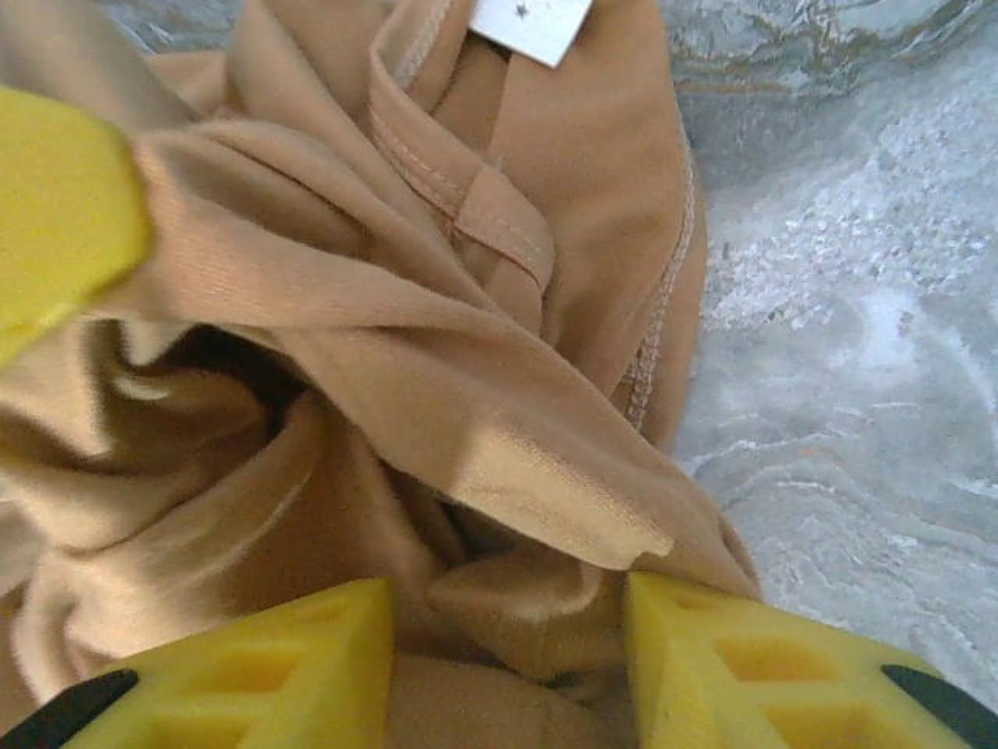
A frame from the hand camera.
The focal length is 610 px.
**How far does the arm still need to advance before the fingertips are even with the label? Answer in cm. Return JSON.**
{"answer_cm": 8.7}

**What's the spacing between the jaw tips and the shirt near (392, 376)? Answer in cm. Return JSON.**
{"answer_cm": 4.2}

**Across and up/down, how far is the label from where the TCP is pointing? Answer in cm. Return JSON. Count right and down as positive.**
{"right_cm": 0.6, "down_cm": -8.5}

